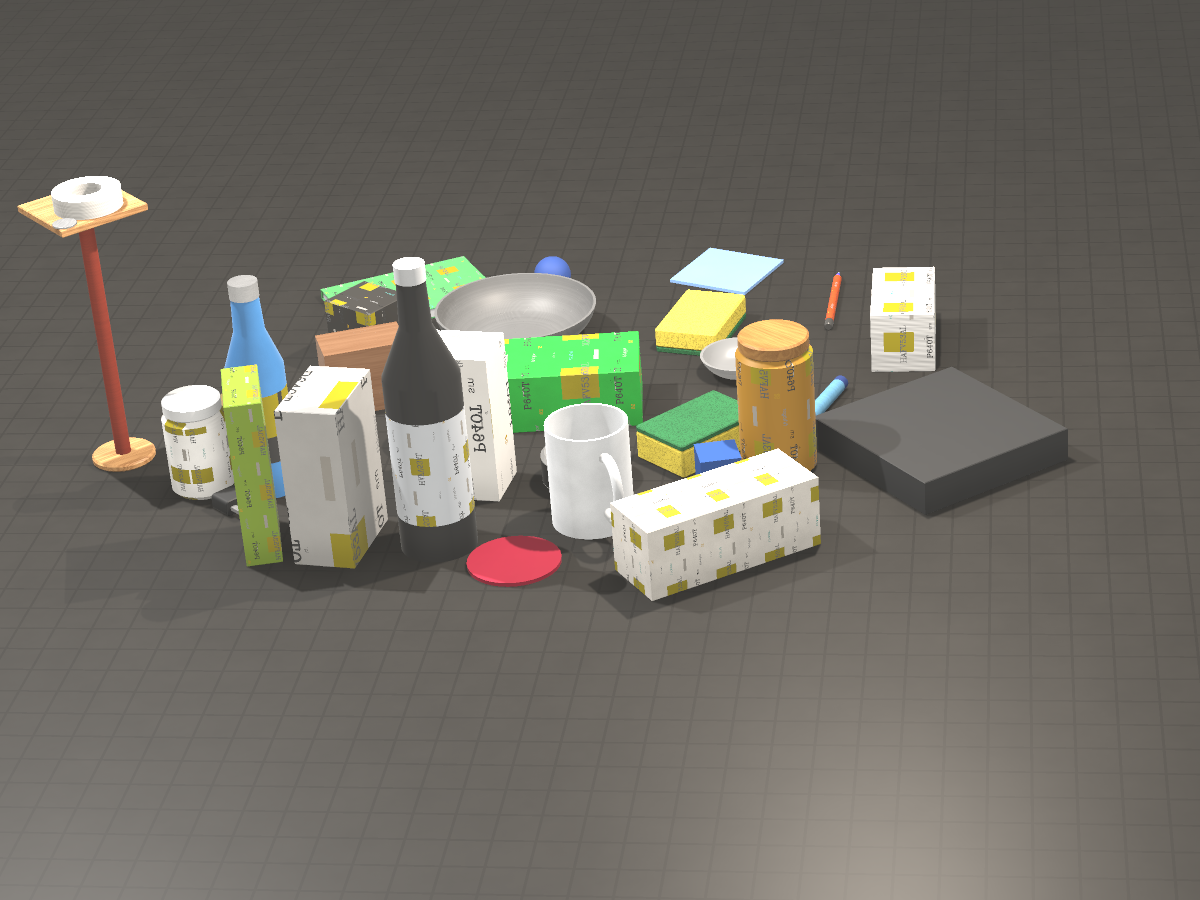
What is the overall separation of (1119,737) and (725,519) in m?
0.451

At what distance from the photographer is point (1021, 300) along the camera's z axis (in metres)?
3.176

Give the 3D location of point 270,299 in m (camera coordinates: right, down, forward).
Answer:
(-0.389, -0.178, 3.327)

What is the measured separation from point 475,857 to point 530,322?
1.025 m

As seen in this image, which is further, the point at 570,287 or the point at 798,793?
the point at 570,287

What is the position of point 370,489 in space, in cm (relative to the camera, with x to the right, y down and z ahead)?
(-22.5, 3.9, 276.8)

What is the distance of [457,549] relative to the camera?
8.984 ft

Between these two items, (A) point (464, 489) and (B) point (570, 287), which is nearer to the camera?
(A) point (464, 489)

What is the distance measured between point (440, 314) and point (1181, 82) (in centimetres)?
116.6

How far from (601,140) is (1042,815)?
1.619m

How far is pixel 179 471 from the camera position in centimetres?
287.3

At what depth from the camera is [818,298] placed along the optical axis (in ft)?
10.562

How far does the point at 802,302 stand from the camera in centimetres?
321.3

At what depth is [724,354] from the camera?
121.45 inches

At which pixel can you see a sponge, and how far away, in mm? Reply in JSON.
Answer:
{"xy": [686, 430], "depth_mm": 2870}

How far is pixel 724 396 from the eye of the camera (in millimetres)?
2932

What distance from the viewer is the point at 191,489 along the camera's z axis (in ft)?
9.440

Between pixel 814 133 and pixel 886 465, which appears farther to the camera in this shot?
pixel 814 133
